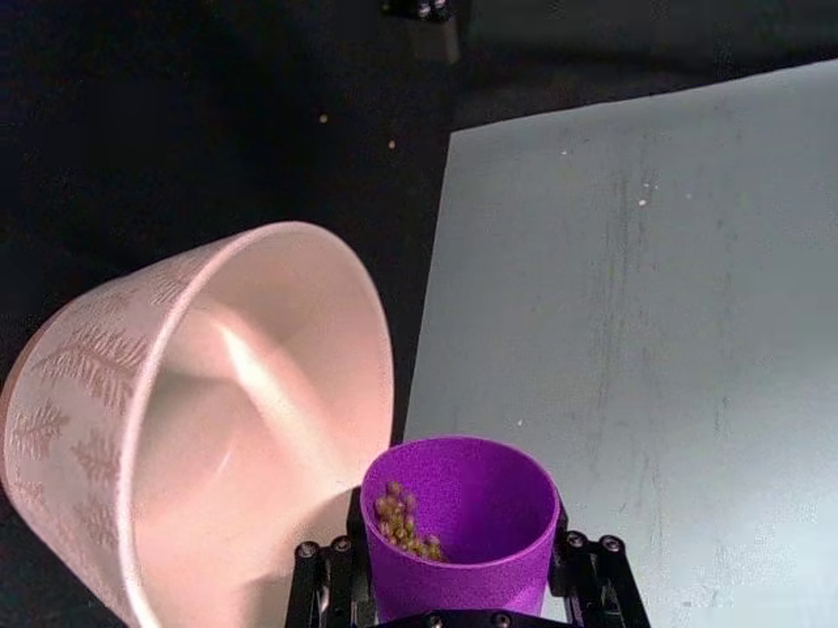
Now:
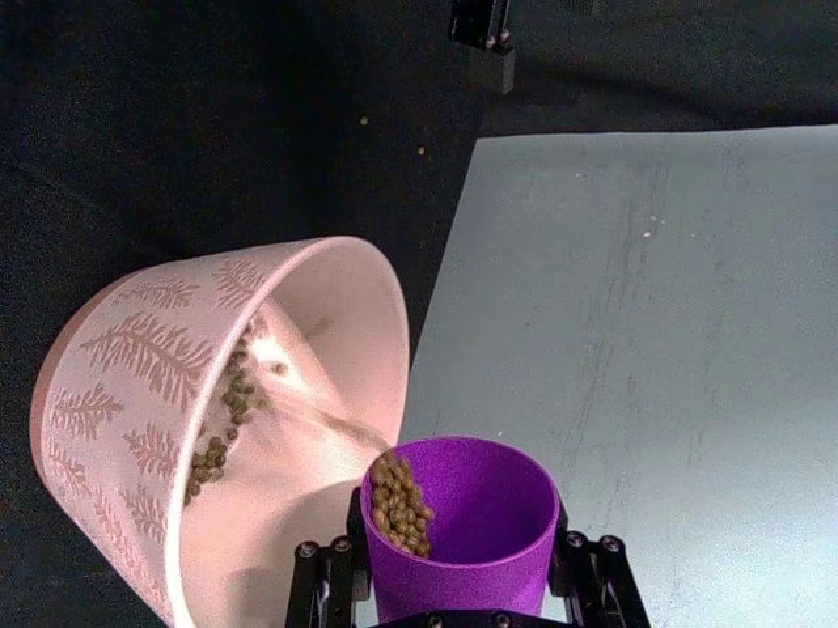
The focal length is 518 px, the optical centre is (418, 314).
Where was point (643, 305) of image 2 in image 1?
[648, 274]
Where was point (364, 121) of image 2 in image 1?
[324, 118]
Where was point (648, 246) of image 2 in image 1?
[645, 214]
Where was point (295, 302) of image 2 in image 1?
[260, 304]
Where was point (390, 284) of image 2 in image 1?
[354, 271]
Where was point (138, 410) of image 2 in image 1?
[82, 420]
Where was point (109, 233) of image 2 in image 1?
[58, 253]
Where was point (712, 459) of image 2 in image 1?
[741, 421]
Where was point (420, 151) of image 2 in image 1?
[391, 144]
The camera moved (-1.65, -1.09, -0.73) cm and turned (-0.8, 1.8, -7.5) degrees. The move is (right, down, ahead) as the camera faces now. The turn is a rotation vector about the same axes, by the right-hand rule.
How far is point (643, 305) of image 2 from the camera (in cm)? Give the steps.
In image 1: (648, 274)
Lens distortion: small
With the camera's turn undone = (648, 274) rotated by (0.8, -1.8, 7.5) degrees = (633, 296)
Disparity in x = 633 - 643 = -10 px
Pixels from centre = 633 - 418 = 215 px
Depth = (focal length * move right - pixels from centre * move ahead) / disparity = (518 * (-1.65) - 215 * (-0.73)) / (-10) = (-854.7 - (-156.95)) / (-10) = -697.75 / (-10) = 69.8 cm
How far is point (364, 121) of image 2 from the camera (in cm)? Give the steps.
In image 1: (324, 118)
Lens distortion: small
With the camera's turn undone = (324, 118) rotated by (0.8, -1.8, 7.5) degrees = (334, 97)
Disparity in x = 334 - 364 = -30 px
Pixels from centre = 334 - 418 = -84 px
Depth = (focal length * move right - pixels from centre * move ahead) / disparity = (518 * (-1.65) - (-84) * (-0.73)) / (-30) = (-854.7 - 61.32) / (-30) = -916.02 / (-30) = 30.5 cm
